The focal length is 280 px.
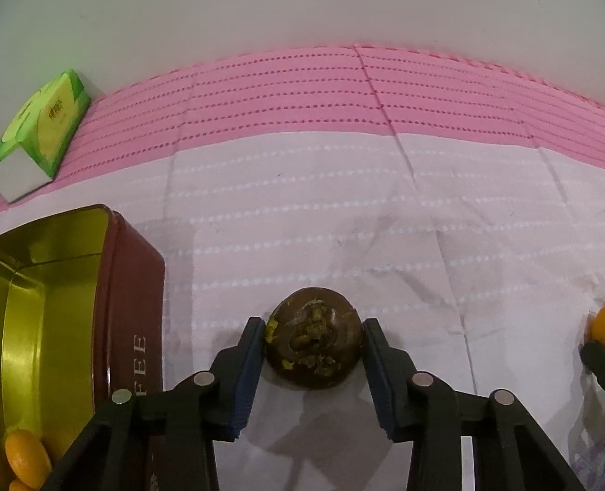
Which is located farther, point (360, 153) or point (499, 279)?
point (360, 153)

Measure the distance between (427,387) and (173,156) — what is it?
0.198 metres

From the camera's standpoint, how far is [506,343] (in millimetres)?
114

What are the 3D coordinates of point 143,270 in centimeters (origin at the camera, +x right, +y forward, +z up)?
(-7.6, 12.0, -1.2)

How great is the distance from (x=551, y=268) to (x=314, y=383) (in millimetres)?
161

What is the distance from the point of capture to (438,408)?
0.059 m

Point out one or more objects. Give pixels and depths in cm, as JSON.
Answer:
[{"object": "brown fruit", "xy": [314, 338], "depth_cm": 10.0}]

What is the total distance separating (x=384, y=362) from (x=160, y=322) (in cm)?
10.8

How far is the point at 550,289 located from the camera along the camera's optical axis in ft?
0.404

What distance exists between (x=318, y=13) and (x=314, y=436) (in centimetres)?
32.5

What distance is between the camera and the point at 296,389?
0.372 ft

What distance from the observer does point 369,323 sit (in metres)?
0.105

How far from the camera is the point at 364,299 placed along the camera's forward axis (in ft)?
0.428

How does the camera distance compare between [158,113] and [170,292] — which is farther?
[158,113]

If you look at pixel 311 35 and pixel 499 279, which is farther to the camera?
pixel 311 35

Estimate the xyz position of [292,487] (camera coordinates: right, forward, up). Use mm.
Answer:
(-5, 92, -107)

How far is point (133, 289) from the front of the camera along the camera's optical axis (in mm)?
109

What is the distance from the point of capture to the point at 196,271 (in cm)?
14.1
